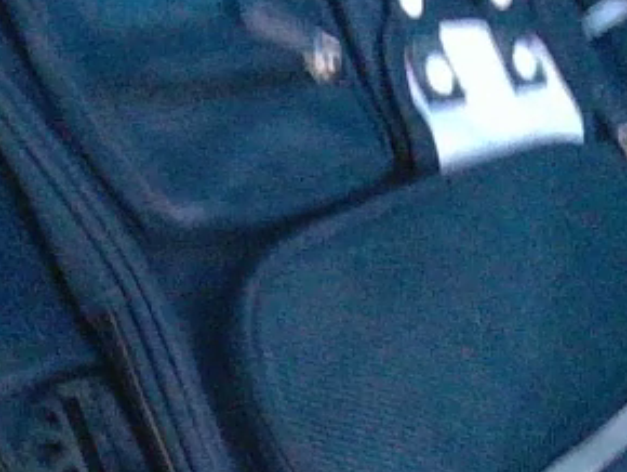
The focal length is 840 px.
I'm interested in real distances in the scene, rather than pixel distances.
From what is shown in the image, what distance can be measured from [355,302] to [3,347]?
0.095 metres

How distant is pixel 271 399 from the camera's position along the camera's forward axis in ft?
0.675

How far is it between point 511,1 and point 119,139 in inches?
8.86

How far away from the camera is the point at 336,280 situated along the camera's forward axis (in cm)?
23.5

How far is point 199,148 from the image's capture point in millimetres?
236

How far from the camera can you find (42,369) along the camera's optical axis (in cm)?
20.3

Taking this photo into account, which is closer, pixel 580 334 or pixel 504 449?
pixel 504 449

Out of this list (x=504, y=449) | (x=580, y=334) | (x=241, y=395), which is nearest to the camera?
(x=241, y=395)

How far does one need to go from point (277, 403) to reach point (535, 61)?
0.233 meters

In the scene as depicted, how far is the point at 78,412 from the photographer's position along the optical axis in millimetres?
202

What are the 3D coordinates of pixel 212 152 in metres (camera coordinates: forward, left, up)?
(0.238, 0.028, 0.023)

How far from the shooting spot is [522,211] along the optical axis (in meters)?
0.307

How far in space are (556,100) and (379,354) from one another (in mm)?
192

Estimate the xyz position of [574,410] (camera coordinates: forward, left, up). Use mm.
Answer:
(269, -83, -56)

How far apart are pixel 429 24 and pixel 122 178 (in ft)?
0.546

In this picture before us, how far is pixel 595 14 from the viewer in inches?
17.14

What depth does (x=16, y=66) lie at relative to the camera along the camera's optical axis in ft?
0.739

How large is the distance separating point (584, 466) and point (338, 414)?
0.089m

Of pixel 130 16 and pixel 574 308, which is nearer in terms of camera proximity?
pixel 130 16

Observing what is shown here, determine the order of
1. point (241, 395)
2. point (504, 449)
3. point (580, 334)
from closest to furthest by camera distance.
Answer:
point (241, 395)
point (504, 449)
point (580, 334)

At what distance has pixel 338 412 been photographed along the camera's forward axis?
21.4cm

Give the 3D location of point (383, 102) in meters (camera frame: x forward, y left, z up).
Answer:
(0.308, -0.024, 0.046)

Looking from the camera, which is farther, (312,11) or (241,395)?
(312,11)
